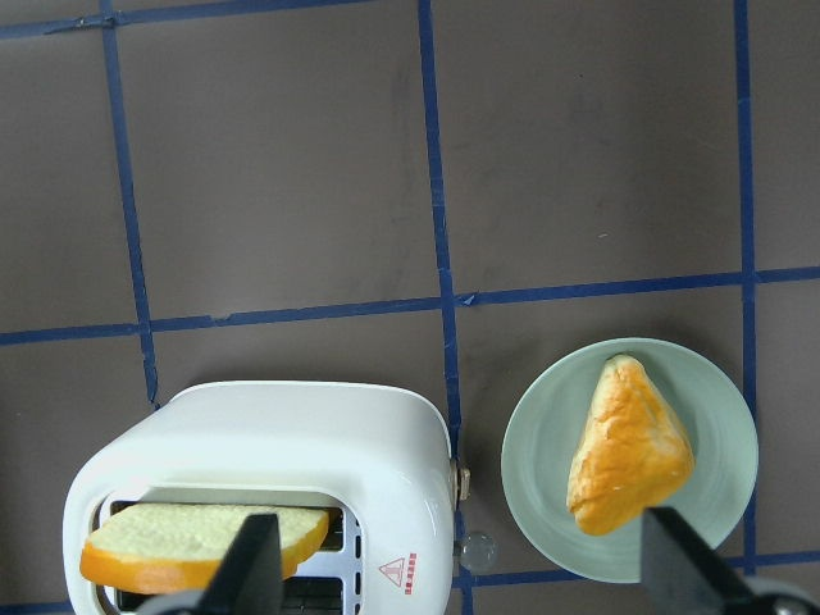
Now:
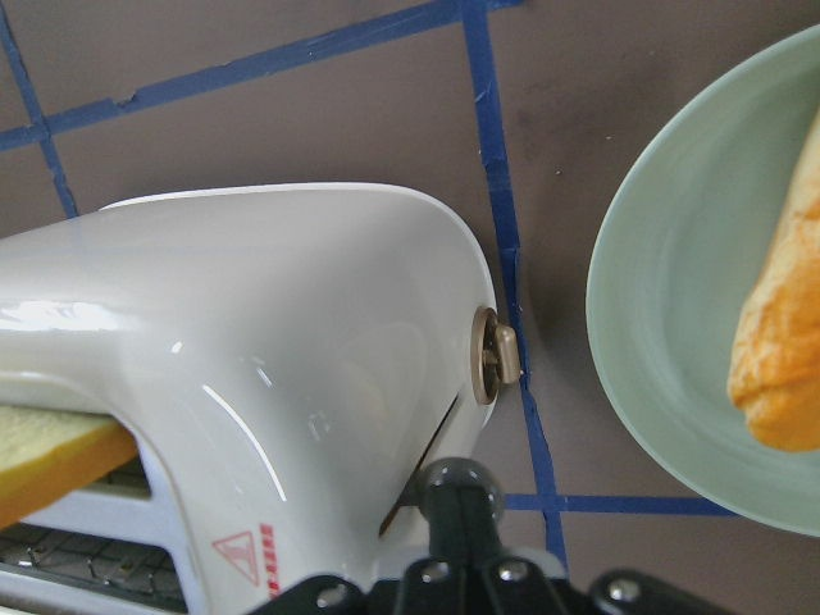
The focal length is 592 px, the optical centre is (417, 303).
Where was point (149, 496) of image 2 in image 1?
[340, 548]
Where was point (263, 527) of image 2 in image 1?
[411, 554]
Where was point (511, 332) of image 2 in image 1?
[468, 472]
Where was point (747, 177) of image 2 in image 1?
[572, 397]
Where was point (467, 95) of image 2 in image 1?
[440, 344]
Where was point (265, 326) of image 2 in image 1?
[410, 465]
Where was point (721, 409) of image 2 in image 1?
[560, 515]
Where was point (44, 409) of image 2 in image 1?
[290, 506]
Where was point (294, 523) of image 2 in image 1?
[426, 551]
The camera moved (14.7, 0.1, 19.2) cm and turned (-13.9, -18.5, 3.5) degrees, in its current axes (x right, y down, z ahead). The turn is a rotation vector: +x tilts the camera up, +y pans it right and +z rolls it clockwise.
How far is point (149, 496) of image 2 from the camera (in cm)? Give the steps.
Match in image 1: (340, 548)
Lens distortion: small
With the camera's turn undone = (340, 548) rotated by (13.9, 18.5, -3.5) degrees = (543, 392)
Parallax in x = 543 - 149 = 394 px
Pixels from centre = 543 - 417 = 126 px
Depth = (focal length * move right - pixels from centre * move ahead) / parallax = (592 * 14.7 - 126 * 19.2) / 394 = (8702.4 - 2419.2) / 394 = 6283.2 / 394 = 15.9 cm
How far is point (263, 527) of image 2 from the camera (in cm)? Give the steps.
Match in image 1: (411, 554)
Lens distortion: small
With the camera's turn undone = (411, 554) rotated by (13.9, 18.5, -3.5) degrees = (614, 399)
Parallax in x = 614 - 263 = 351 px
Pixels from centre = 614 - 417 = 197 px
Depth = (focal length * move right - pixels from centre * move ahead) / parallax = (592 * 14.7 - 197 * 19.2) / 351 = (8702.4 - 3782.4) / 351 = 4920 / 351 = 14.0 cm
